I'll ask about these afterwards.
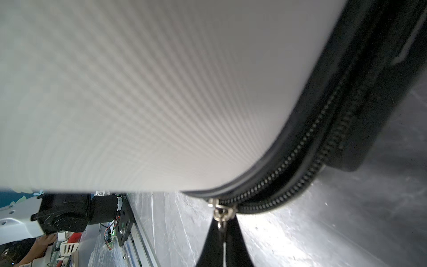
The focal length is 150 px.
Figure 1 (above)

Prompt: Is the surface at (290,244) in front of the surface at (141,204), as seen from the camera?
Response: yes

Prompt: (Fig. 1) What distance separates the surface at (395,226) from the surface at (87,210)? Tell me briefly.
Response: Around 516 millimetres.

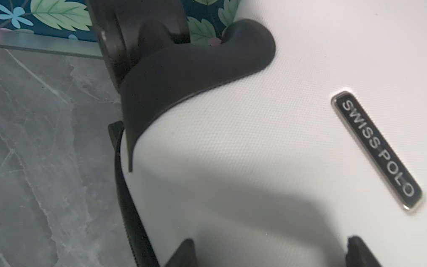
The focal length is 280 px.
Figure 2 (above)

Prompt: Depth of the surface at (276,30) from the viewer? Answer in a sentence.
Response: The depth is 140 millimetres.

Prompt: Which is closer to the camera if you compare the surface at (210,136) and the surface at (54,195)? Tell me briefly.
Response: The surface at (210,136), I think.

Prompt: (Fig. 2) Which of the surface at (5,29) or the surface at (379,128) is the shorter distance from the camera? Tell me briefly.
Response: The surface at (379,128), by the look of it.

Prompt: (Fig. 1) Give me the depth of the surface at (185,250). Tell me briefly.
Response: Estimated at 231 millimetres.

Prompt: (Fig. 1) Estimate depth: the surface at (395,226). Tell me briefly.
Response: Roughly 105 millimetres.

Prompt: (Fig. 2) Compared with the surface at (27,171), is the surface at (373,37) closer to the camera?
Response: yes

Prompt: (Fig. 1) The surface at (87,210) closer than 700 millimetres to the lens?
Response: yes

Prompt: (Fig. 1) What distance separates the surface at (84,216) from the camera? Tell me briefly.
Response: About 338 millimetres.

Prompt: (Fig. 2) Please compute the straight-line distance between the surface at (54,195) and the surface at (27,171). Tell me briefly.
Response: Around 33 millimetres.

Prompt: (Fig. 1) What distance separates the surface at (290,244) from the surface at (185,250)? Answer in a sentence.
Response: I'd say 168 millimetres.

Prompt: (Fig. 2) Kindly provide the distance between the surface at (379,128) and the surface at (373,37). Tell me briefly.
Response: 59 millimetres or so.

